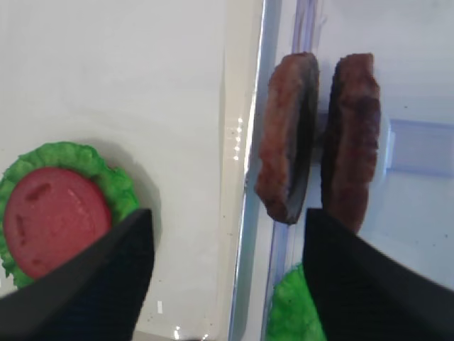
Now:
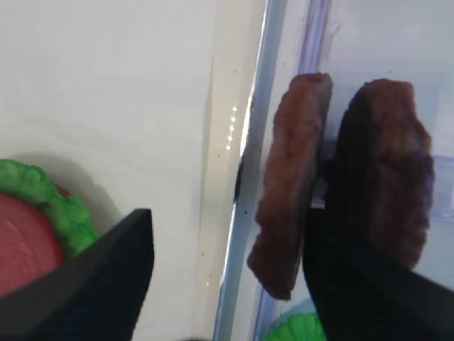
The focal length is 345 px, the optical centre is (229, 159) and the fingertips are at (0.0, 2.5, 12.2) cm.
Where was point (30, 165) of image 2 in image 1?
[83, 145]
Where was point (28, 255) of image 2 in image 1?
[85, 217]
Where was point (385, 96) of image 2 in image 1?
[350, 62]
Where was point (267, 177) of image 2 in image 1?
[265, 124]
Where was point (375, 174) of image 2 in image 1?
[339, 115]
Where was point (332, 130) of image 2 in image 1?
[324, 105]
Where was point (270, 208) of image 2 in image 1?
[267, 145]
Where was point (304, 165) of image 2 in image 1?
[290, 110]
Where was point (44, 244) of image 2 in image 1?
[97, 208]
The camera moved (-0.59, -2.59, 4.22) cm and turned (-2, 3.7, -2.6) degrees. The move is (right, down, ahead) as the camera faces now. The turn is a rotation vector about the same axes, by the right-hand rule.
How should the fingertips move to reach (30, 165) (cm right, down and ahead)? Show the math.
Same point in image 1: (83, 145)
Lens distortion: small
Without the rotation = (83, 145) rotated by (2, -3.7, 2.6) degrees = (57, 125)
Disparity in y = 125 − 165 = -40 px
Pixels from centre = 125 − 159 = -34 px
Depth = (focal length × move down − pixels from centre × move ahead) ÷ disparity = (345 × (-2.59) − (-34) × 4.22) ÷ (-40) = (-893.55 − (-143.48)) ÷ (-40) = -750.07 ÷ (-40) = 18.8 cm
Right of the camera = (x − centre x) × depth ÷ focal length = (30 − 229) × 18.8 ÷ 345 = -10.8 cm
Down from the camera = (y − centre y) × depth ÷ focal length = (165 − 159) × 18.8 ÷ 345 = 0.3 cm
From the fingertips = (right, down, depth) − fingertips = (-10.8, 0.3, 18.8) − (0.0, 2.5, 12.2) = (-10.8, -2.2, 6.6) cm
Between the fingers? no
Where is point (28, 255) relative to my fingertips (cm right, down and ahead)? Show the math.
Same point in image 1: (85, 217)
Lens distortion: small
Without the rotation = (85, 217) rotated by (2, -3.7, 2.6) degrees = (57, 199)
Disparity in y = 199 − 255 = -56 px
Pixels from centre = 199 − 159 = 40 px
Depth = (focal length × move down − pixels from centre × move ahead) ÷ disparity = (345 × (-2.59) − 40 × 4.22) ÷ (-56) = (-893.55 − 168.8) ÷ (-56) = -1062.35 ÷ (-56) = 19.0 cm
Right of the camera ≈ -10.9 cm
Down from the camera ≈ 5.2 cm
From the fingertips = (right, down, depth) − fingertips = (-10.9, 5.2, 19.0) − (0.0, 2.5, 12.2) = (-10.9, 2.7, 6.8) cm
Between the fingers? no
